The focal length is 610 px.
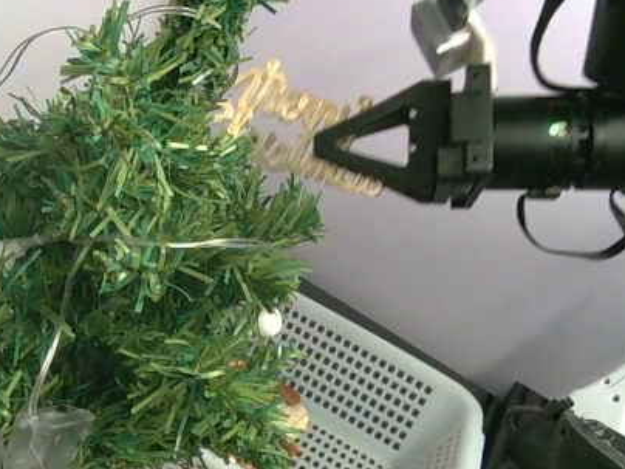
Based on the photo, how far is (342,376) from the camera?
646 millimetres

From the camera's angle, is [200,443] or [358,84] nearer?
[200,443]

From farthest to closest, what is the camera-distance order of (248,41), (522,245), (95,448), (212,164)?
(248,41)
(522,245)
(212,164)
(95,448)

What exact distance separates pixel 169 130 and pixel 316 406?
1.579 feet

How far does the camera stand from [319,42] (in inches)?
35.49

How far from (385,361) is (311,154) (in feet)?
1.046

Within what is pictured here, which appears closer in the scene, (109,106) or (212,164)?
(109,106)

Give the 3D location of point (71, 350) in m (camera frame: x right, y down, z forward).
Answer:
(-0.104, 0.050, 0.257)

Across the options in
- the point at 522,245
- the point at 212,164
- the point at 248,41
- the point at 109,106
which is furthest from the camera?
the point at 248,41

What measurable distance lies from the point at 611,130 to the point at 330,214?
64.6 cm

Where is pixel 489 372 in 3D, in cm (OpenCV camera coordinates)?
(26.0, 20.3, 90.5)

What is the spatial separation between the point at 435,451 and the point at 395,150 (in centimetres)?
41.9

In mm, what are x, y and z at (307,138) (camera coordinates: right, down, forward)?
(-4, -61, 390)

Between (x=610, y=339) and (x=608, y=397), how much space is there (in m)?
0.320

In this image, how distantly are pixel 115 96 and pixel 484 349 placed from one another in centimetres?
79.1

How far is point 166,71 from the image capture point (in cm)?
22.3

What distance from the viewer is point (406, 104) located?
36.2 cm

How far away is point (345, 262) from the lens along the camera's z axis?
97.3cm

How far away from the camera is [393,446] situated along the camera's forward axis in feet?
2.075

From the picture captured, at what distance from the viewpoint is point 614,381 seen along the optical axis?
1.782ft

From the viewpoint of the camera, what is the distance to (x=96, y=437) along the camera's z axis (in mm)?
224

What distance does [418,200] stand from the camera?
36.4cm
